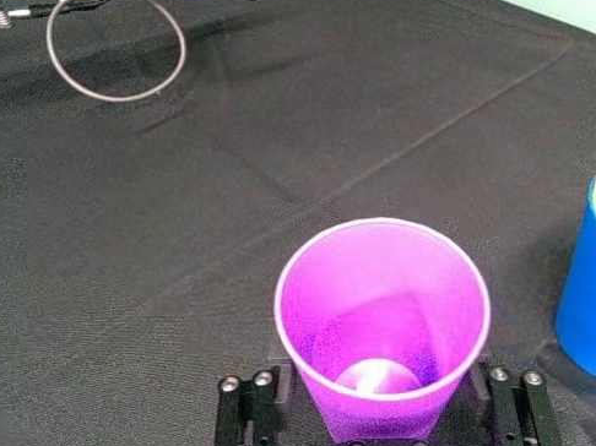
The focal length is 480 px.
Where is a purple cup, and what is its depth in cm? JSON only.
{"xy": [383, 305], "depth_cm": 18.4}
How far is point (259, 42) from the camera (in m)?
0.450
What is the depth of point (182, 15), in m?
0.496
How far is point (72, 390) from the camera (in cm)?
21.0
